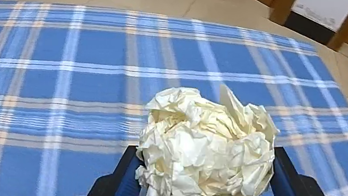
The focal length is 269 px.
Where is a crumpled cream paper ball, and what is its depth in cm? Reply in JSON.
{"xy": [208, 152], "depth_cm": 9.6}
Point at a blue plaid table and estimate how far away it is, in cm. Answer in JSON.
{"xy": [60, 65], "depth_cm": 23.0}
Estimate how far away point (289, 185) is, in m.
0.086
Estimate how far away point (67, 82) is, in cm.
21.9
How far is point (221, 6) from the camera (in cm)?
164.5
